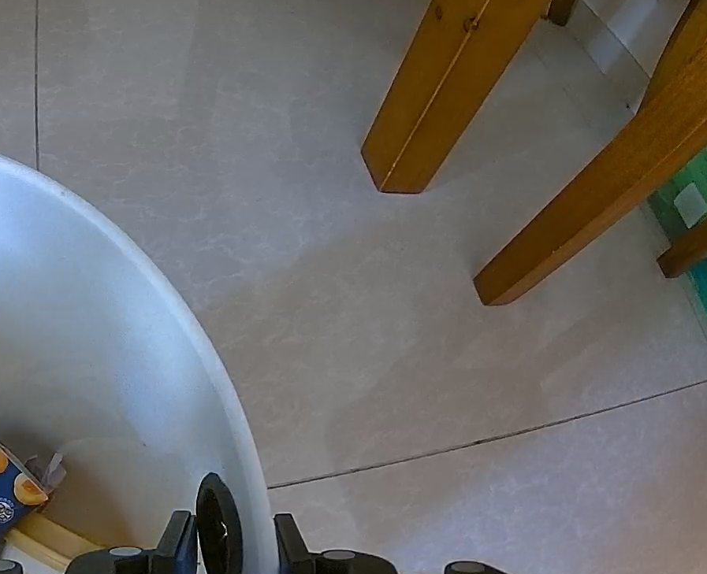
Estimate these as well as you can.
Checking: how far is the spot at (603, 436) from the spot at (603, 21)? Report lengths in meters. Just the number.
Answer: 0.875
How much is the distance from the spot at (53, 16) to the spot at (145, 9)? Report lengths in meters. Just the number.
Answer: 0.110
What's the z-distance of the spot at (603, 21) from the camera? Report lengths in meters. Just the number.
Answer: 1.016
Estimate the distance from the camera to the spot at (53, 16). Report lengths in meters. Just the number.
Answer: 0.569
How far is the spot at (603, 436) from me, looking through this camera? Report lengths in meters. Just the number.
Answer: 0.528
